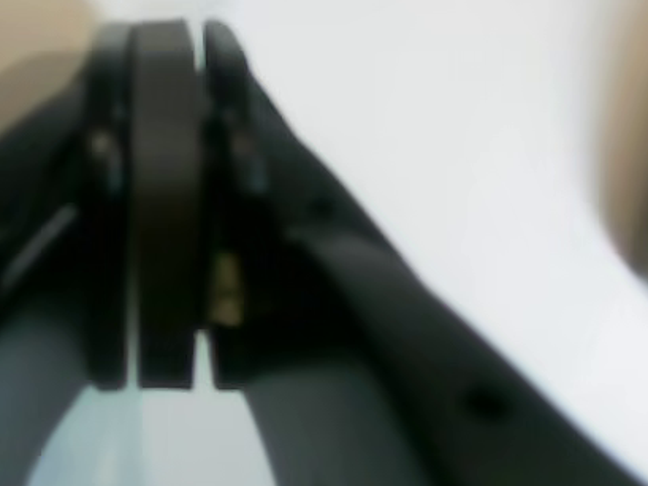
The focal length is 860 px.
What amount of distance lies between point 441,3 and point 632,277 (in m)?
0.06

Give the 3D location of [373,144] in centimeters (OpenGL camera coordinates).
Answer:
(0.7, 1.6, -14.2)

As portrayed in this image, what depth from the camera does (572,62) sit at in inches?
5.87

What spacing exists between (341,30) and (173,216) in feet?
0.20

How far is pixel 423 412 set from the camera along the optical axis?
0.07 m

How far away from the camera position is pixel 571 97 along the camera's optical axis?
149 mm

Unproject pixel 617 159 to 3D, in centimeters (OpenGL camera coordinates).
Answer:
(4.7, 1.5, -15.2)

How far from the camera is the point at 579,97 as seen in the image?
0.15m

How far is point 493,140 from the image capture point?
14.7 cm

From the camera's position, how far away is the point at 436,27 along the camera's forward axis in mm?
143

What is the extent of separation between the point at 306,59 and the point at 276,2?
1.0cm

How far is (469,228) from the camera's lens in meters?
0.15

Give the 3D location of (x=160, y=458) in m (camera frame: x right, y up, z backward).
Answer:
(-0.026, -0.034, -0.139)

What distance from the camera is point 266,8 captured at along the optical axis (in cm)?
13.7

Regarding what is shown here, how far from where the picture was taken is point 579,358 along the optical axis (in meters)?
0.15
